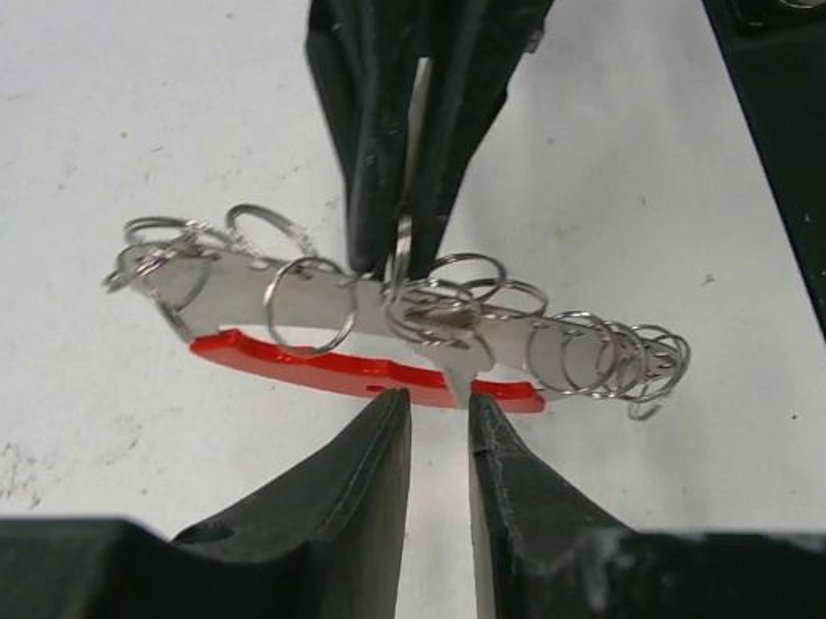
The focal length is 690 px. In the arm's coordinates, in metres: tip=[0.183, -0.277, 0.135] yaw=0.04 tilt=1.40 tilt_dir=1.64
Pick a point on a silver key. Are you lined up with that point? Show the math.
Silver key: pixel (463, 357)
Where the gripper would land if lowered straight down: (503, 535)
Offset right in the image ≈ 0.003 m
Offset up in the image ≈ 0.020 m
Image right, in the arm's axes = (cos(yaw), sin(yaw)) = (cos(0.04), sin(0.04)) = (0.999, 0.040)
Image up, in the arm's axes = (-sin(yaw), cos(yaw)) = (-0.040, 0.999)
Move = offset right × image right + offset up × image up = 0.003 × (0.999, 0.040) + 0.020 × (-0.040, 0.999) = (0.002, 0.020) m
Goal = tip + move = (0.183, -0.277) + (0.002, 0.020) = (0.185, -0.257) m
Distance to move = √(0.002² + 0.020²) = 0.02010 m
Lined up (within 0.02 m)? 0.02010 ≥ 0.02, so no
